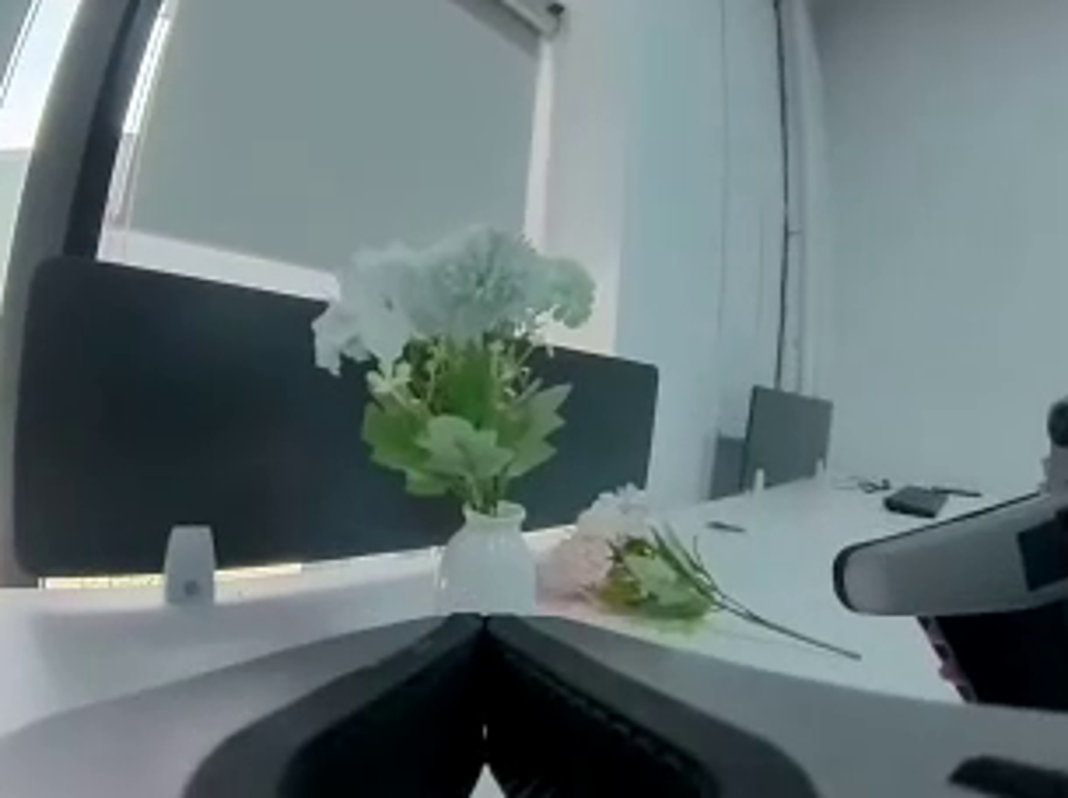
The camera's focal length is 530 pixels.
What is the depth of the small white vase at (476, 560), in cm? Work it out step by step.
True size ≈ 5.6 cm
Opposite edges: (442, 560), (537, 560)
Apparent size = 537 − 442 = 95 px
Depth = focal length × true size / apparent size = 530 × 5.6 / 95 = 31.2 cm
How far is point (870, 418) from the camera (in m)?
1.571
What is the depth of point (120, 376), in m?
0.337
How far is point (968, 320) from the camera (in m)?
1.366
